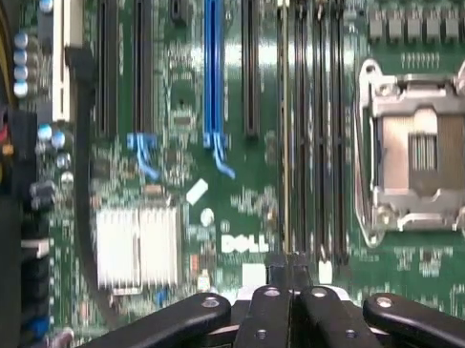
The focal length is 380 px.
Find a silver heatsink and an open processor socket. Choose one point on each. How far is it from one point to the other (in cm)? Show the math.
Silver heatsink: at (137, 247), depth ≈ 20.4 cm
Open processor socket: at (427, 157), depth ≈ 20.8 cm
Offset across the image ≈ 16.6 cm
Depth offset = 20.8 - 20.4 = 0.4 cm
Total distance = √(offset across the image² + depth offset²) = √(16.6² + 0.4²) = 16.6 cm
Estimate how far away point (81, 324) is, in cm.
21.3
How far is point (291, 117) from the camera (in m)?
0.211
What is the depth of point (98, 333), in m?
0.213
